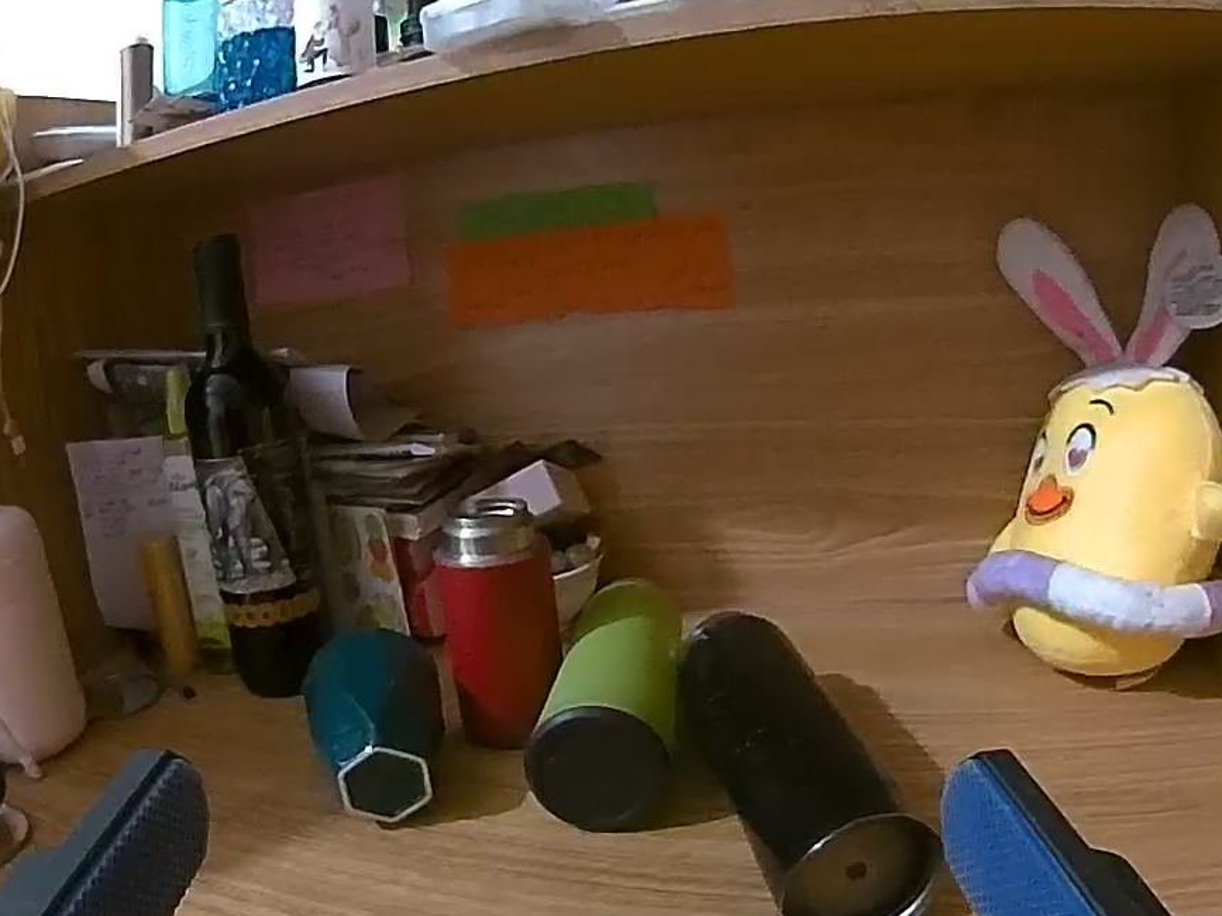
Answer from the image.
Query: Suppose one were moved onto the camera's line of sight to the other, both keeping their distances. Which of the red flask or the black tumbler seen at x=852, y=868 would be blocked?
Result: The red flask.
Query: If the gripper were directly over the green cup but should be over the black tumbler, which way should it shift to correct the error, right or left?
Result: Right.
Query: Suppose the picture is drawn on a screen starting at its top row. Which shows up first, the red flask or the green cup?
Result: The red flask.
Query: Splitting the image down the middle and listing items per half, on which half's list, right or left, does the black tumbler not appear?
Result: Left.
